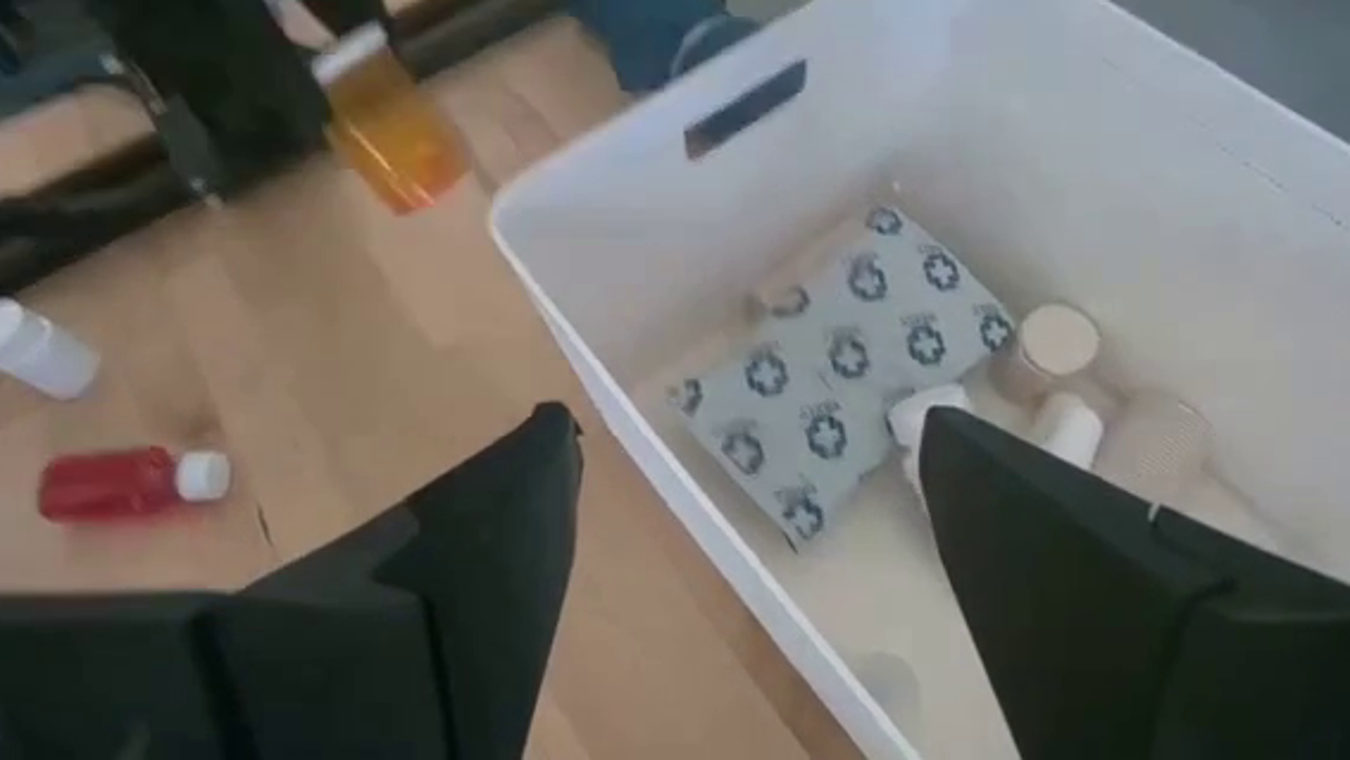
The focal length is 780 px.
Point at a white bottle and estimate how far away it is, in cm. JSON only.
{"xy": [20, 341], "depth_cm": 48.4}
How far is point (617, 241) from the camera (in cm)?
40.0
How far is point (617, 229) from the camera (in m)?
0.395
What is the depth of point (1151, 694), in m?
0.064
